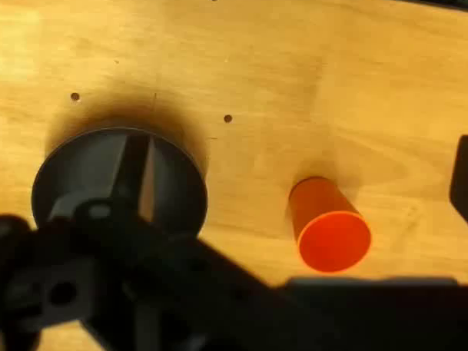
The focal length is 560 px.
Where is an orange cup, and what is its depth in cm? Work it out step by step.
Pixel: (326, 220)
Opposite edges: (296, 184), (350, 266)
Size in pixels = √((350 − 296)² + (266 − 184)²) = 98 px
Real size ≈ 10.2 cm
Distance = focal length × real size ÷ size in pixels = 560 × 10.2 ÷ 98 = 58.3 cm
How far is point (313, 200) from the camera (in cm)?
60.0
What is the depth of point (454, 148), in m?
0.628
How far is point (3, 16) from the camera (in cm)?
54.3
